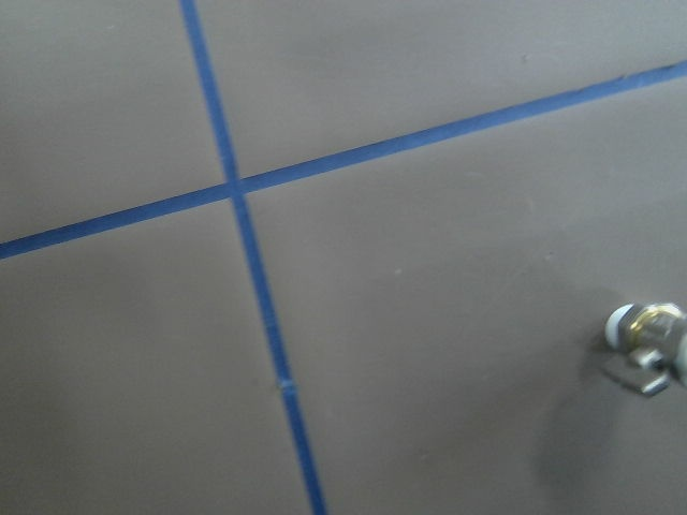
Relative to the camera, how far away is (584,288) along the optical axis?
324mm

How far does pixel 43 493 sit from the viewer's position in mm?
321

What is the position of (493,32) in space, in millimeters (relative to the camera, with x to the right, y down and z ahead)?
(96, -147, 322)

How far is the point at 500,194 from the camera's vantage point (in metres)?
0.32

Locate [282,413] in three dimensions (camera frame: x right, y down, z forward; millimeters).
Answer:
(-40, 99, 323)

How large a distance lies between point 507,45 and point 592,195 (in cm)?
11.2

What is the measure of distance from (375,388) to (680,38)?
303 millimetres

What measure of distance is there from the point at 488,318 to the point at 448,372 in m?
0.04

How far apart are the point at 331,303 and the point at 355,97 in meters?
0.13

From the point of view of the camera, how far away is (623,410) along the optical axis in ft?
1.07

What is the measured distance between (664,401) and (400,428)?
174 millimetres

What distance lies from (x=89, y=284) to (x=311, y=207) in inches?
5.95

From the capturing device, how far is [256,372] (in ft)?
1.06

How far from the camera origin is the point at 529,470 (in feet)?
1.06

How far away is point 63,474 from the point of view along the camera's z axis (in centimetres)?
32.1

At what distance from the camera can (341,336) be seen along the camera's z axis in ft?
1.06

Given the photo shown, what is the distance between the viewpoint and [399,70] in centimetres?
32.2

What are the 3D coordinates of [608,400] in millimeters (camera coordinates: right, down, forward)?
(172, 92, 325)
